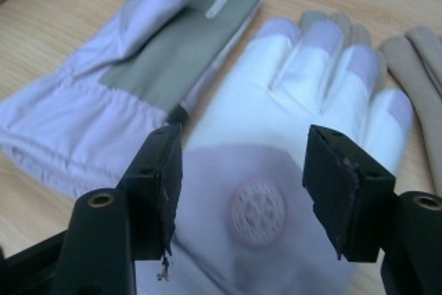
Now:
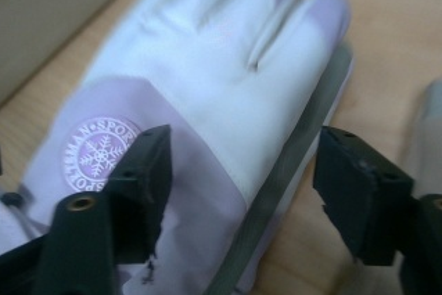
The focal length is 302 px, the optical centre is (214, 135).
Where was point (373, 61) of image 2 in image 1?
[275, 4]
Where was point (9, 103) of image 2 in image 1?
out of view
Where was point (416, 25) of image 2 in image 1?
out of view
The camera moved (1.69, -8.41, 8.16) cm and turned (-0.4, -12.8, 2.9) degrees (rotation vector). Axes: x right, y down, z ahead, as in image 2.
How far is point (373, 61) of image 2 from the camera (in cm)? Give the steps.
Same point in image 1: (275, 4)
Lens distortion: small
With the camera's turn undone = (275, 4) rotated by (0.4, 12.8, -2.9) degrees = (343, -13)
Parallax in y = -13 - 61 = -74 px
Pixels from centre = -13 - 135 = -148 px
Depth = (focal length * move down - pixels from centre * move ahead) / parallax = (302 * (-8.41) - (-148) * 8.16) / (-74) = (-2539.82 - (-1207.68)) / (-74) = -1332.14 / (-74) = 18.0 cm
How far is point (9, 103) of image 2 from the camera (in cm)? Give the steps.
Same point in image 1: out of view, so can't triangulate
Estimated depth: about 24.7 cm
